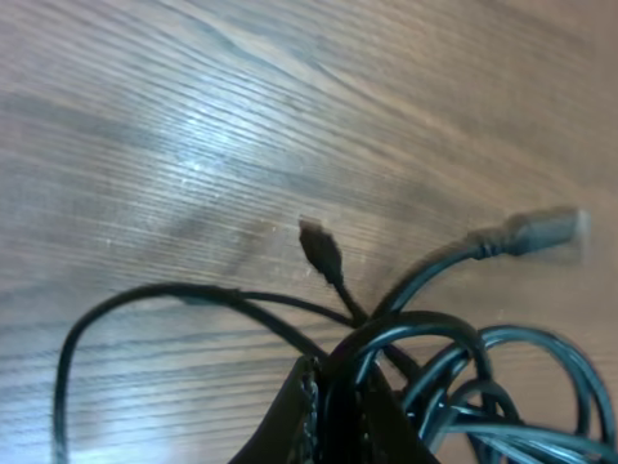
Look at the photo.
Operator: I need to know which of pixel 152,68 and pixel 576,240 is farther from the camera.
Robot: Pixel 576,240.
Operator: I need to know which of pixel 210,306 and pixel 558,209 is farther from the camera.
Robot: Pixel 558,209.
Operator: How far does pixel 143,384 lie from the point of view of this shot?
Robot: Approximately 25.5 cm.
